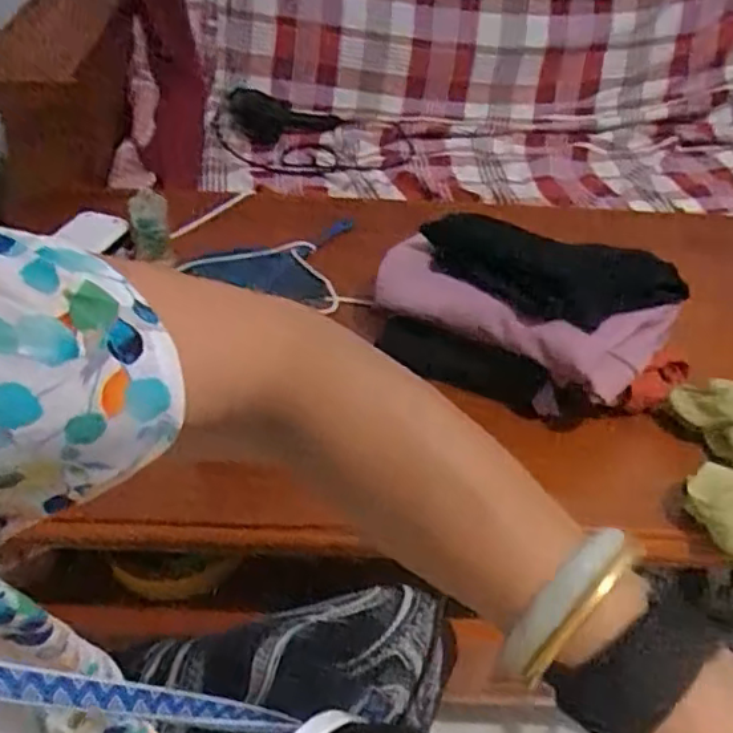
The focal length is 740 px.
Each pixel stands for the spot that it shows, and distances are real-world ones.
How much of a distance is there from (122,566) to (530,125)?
124.3 centimetres

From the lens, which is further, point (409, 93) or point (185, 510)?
point (409, 93)

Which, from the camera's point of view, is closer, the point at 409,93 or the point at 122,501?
the point at 122,501

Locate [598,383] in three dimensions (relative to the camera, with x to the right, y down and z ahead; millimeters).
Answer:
(230, 16, 740)

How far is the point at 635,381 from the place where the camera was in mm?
759

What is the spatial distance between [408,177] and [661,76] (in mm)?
707

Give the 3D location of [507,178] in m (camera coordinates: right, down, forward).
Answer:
(0.262, -0.348, 1.380)

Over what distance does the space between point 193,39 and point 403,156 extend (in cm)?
45.6

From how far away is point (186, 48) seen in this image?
54.99 inches

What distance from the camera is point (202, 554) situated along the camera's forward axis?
2.302ft

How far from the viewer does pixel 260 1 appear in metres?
1.445

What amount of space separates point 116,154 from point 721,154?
118.6cm

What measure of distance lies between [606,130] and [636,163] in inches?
5.65

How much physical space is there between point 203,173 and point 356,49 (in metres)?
0.449

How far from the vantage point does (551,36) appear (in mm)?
1643

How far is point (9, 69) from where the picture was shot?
1503 millimetres

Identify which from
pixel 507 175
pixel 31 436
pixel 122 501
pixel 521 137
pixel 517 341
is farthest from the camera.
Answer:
pixel 521 137

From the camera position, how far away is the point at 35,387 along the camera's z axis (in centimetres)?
24.1

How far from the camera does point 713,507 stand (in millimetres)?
668

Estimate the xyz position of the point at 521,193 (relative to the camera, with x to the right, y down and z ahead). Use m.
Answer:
(0.291, -0.327, 1.402)

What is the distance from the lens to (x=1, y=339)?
238mm

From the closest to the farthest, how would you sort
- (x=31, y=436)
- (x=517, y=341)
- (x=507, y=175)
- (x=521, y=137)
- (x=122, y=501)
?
(x=31, y=436) < (x=122, y=501) < (x=517, y=341) < (x=507, y=175) < (x=521, y=137)

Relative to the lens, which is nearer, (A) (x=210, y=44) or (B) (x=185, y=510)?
(B) (x=185, y=510)
